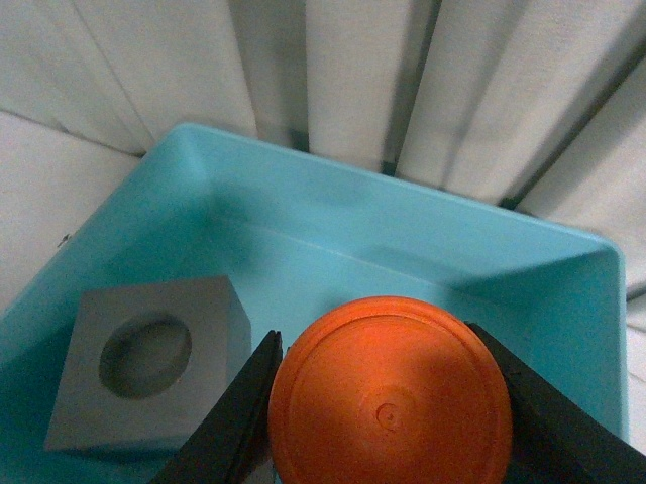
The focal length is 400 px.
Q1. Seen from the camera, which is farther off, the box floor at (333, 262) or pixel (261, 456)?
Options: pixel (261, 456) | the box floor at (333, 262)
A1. the box floor at (333, 262)

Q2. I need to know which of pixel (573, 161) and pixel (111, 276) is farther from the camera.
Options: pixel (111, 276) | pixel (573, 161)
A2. pixel (111, 276)

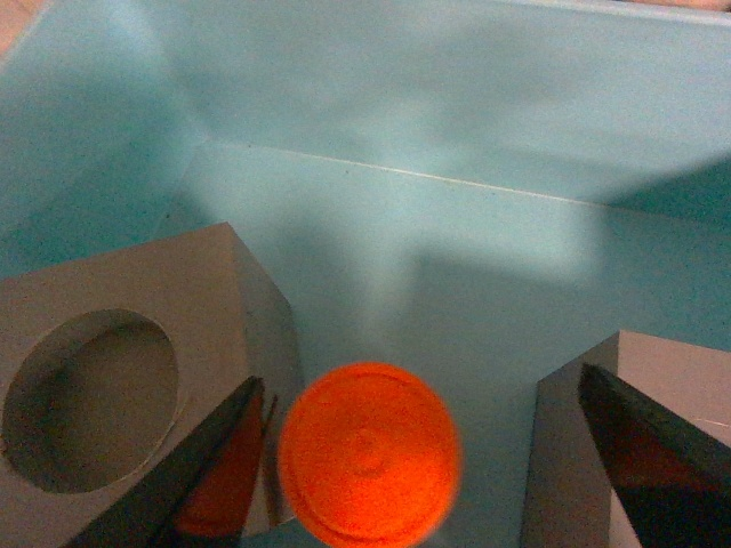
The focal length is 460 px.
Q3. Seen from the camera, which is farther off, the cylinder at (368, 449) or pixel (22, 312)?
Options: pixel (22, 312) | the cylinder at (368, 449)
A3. pixel (22, 312)

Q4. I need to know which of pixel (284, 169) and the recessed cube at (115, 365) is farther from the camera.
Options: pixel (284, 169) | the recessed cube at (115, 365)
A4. pixel (284, 169)

